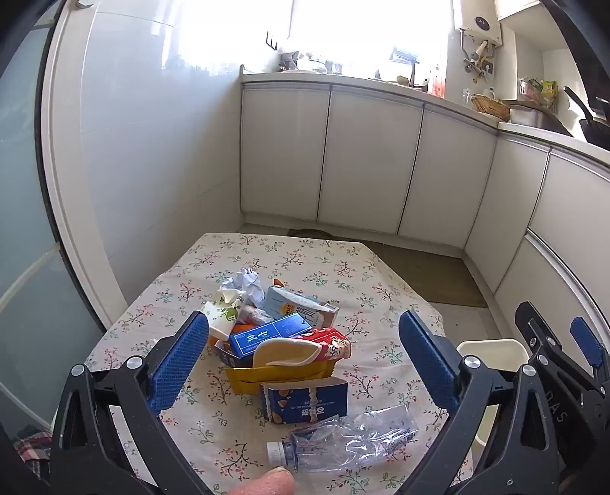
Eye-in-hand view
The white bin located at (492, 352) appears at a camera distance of 34 centimeters.
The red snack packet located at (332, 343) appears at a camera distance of 25 centimeters.
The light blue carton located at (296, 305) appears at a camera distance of 37 centimeters.
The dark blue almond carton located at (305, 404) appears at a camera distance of 24 centimeters.
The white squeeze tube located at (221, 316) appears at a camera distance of 30 centimeters.
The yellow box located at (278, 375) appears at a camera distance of 25 centimeters.
